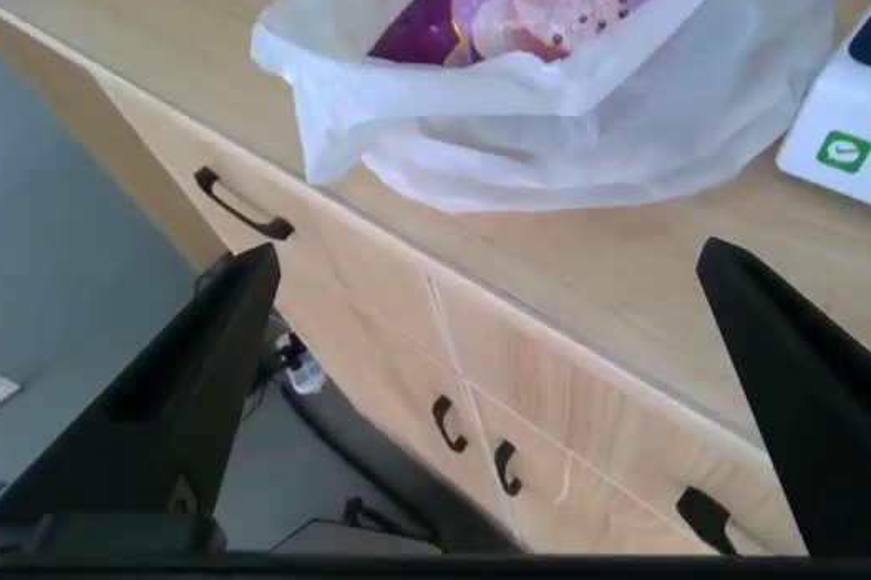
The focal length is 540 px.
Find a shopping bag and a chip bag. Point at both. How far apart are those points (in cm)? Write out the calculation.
Shopping bag: at (589, 118), depth ≈ 22.1 cm
Chip bag: at (488, 17), depth ≈ 21.3 cm
Offset in the image plane ≈ 5.6 cm
Depth offset = 22.1 - 21.3 = 0.8 cm
Distance = √(offset in the image plane² + depth offset²) = √(5.6² + 0.8²) = 5.7 cm
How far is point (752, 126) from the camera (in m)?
0.234
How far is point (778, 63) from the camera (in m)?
0.220
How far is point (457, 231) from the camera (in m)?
0.281
